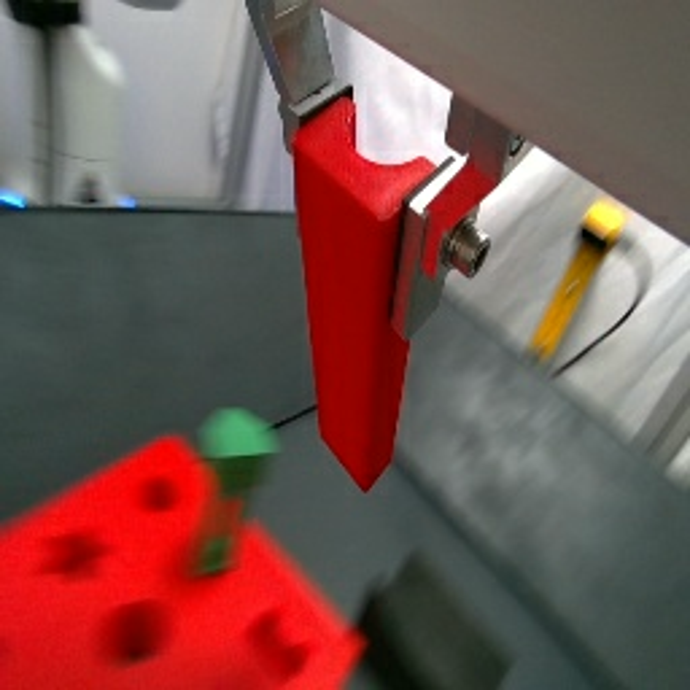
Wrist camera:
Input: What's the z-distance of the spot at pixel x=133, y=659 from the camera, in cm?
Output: 30.9
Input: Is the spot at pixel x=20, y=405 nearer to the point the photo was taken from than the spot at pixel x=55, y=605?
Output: No.
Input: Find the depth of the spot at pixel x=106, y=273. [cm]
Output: 40.9
